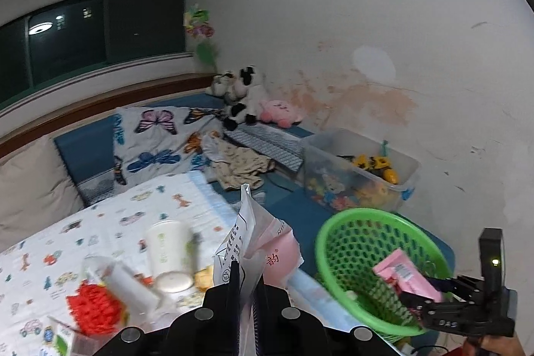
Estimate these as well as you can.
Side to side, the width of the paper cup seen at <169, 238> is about 5.9 centimetres.
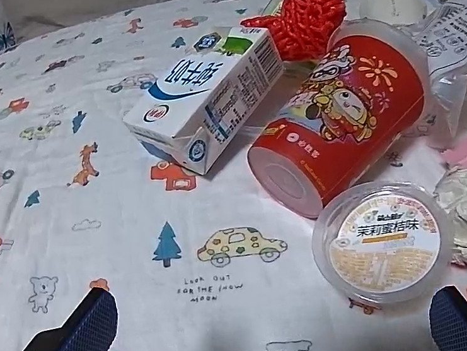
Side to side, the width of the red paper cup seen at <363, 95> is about 6.3 centimetres.
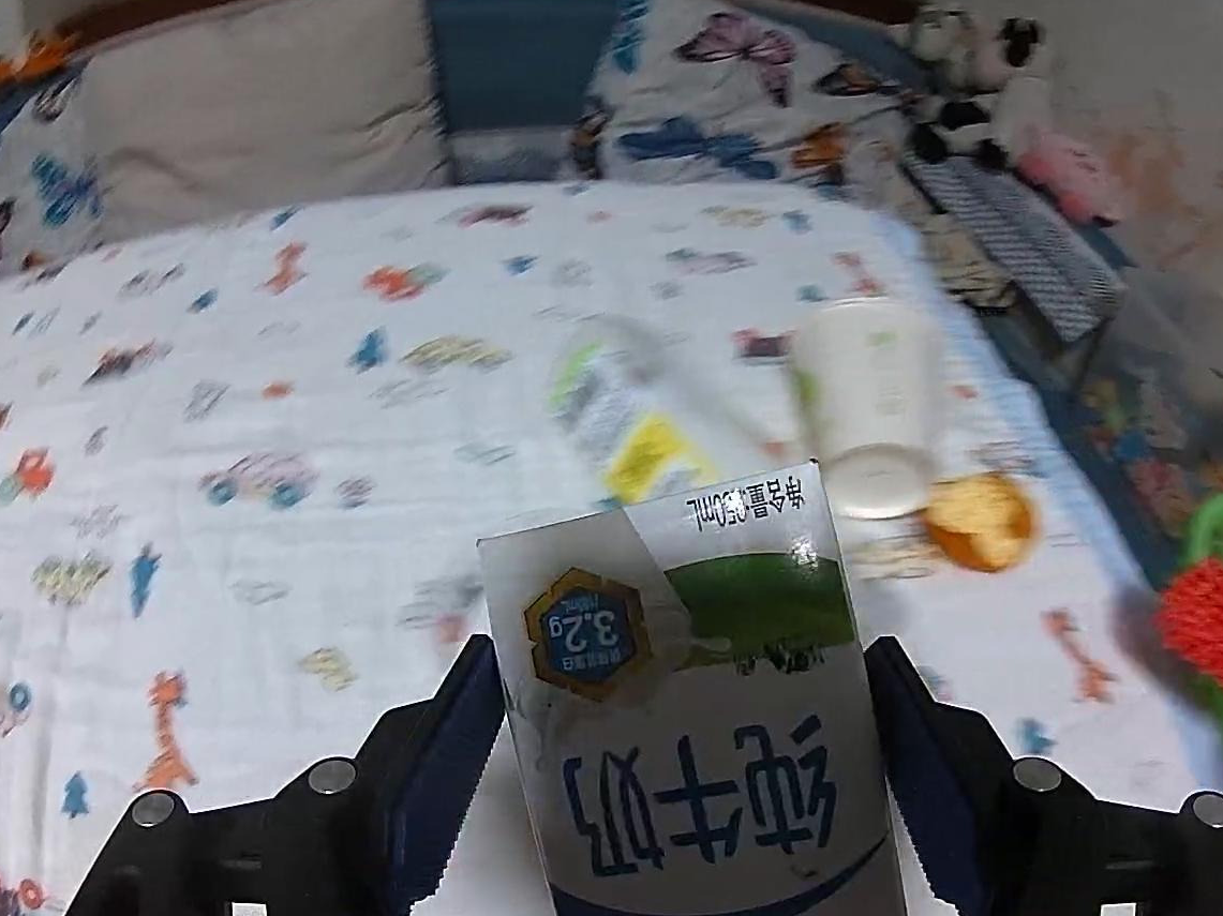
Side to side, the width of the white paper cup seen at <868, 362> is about 6.0 centimetres.
